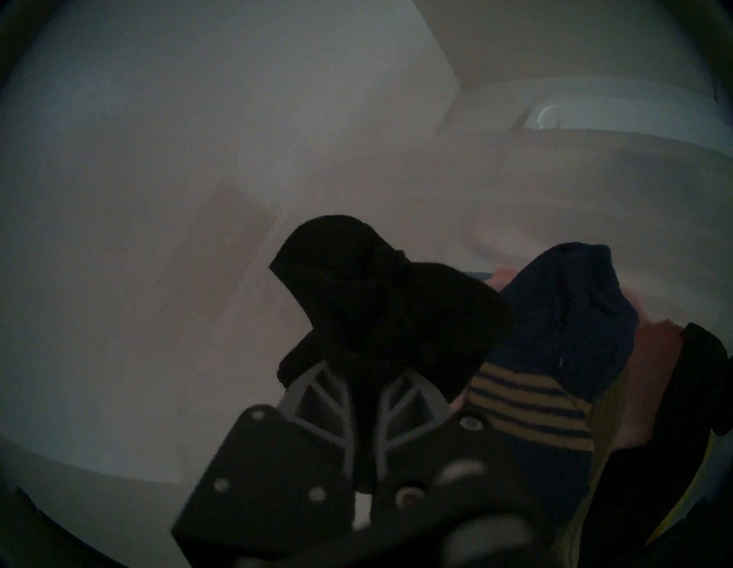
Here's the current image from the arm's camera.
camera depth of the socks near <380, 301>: 0.11 m
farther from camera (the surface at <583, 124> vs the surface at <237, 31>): The surface at <583, 124>
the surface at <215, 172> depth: 0.33 m
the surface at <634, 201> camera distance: 0.26 m
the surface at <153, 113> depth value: 0.26 m
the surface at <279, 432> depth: 0.07 m
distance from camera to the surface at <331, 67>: 0.38 m
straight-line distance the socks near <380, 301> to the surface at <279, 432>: 0.06 m
